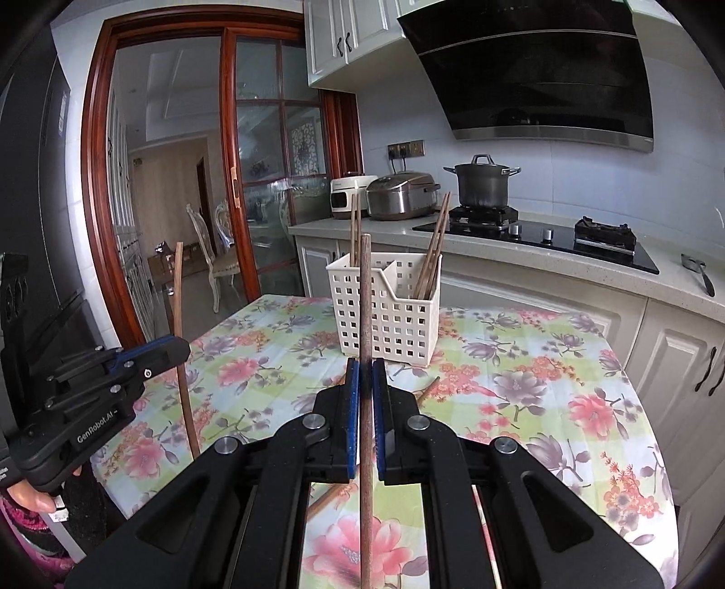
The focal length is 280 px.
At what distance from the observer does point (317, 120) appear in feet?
4.984

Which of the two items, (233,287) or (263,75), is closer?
(263,75)

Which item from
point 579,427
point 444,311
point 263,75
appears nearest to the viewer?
point 579,427

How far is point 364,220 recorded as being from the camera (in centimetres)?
131.8

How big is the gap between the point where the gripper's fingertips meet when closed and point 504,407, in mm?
256

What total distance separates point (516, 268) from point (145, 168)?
605.3 cm

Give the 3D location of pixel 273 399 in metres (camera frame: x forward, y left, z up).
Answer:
(0.351, 0.124, -0.137)

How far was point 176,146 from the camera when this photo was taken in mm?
3932

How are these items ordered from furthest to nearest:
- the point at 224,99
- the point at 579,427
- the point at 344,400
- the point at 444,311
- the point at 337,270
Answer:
the point at 224,99 → the point at 444,311 → the point at 337,270 → the point at 579,427 → the point at 344,400

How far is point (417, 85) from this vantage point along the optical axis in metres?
1.158

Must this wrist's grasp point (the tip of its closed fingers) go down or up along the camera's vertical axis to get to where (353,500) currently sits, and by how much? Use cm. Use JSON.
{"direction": "down", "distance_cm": 15.0}

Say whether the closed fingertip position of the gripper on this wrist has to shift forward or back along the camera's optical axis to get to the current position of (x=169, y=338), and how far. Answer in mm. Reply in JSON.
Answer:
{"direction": "forward", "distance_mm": 25}

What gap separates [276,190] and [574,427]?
65.20 inches

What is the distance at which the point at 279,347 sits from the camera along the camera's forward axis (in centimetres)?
47.7

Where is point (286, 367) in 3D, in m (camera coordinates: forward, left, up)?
(0.422, 0.124, -0.107)

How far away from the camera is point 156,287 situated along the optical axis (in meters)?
3.745

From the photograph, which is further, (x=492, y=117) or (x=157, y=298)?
(x=157, y=298)

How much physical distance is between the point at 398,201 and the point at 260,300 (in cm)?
73.9

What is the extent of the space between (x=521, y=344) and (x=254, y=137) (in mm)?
1576

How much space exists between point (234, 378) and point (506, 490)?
428 mm

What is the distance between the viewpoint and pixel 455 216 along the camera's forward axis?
0.944 meters

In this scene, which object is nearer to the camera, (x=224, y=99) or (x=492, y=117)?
(x=492, y=117)

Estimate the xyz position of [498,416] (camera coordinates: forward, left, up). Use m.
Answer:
(0.284, -0.158, -0.138)

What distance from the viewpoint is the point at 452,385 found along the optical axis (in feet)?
1.141

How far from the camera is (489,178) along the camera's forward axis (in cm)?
81.0

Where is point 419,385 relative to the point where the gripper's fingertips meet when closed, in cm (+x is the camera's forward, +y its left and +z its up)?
(22.8, -7.3, -7.9)

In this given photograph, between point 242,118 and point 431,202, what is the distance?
1.124 m
